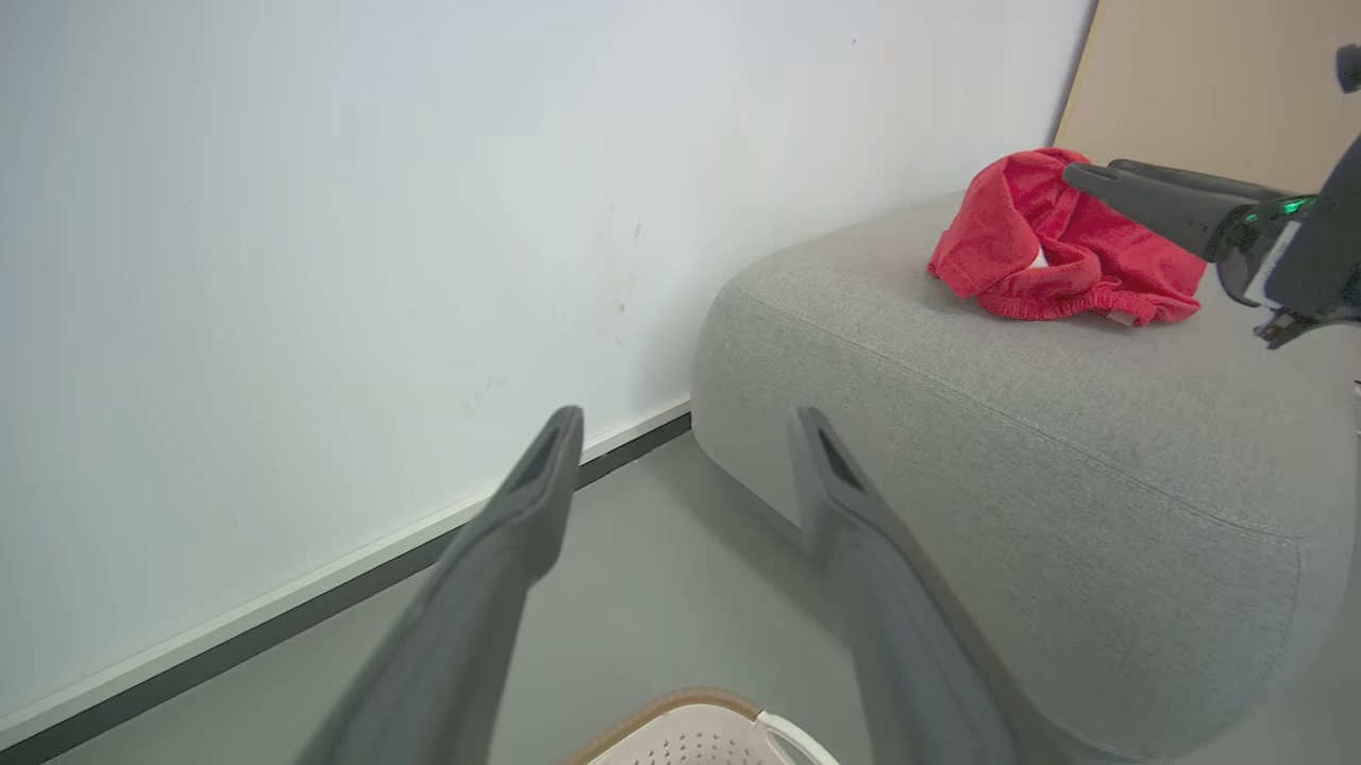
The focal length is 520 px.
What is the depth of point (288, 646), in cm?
54.0
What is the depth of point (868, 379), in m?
0.444
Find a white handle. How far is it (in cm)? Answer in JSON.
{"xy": [777, 726], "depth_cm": 35.8}
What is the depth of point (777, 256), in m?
0.576
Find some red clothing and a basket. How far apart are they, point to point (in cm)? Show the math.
Red clothing: pixel (1118, 269), depth ≈ 40.8 cm
Basket: pixel (702, 726), depth ≈ 38.8 cm
Difference in the image plane ≈ 49.1 cm
Depth difference = 40.8 − 38.8 = 2.0 cm
Total distance = √(difference in the image plane² + depth difference²) = √(49.1² + 2.0²) = 49.1 cm
